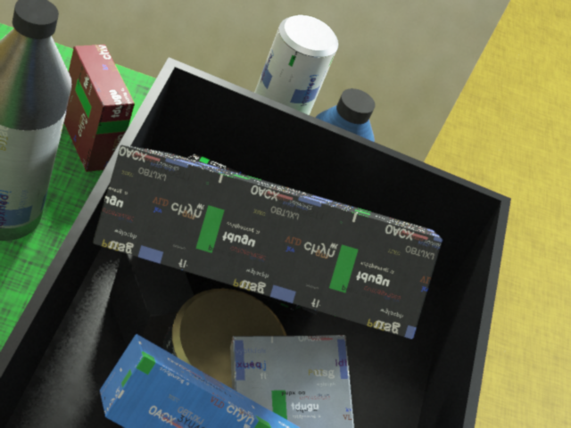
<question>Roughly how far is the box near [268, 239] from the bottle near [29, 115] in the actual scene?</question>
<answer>217 millimeters</answer>
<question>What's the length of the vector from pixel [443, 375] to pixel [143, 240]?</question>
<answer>287 millimeters</answer>
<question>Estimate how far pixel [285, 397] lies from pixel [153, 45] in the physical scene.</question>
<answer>783 millimeters</answer>
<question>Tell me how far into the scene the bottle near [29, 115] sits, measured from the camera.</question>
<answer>840 millimeters</answer>
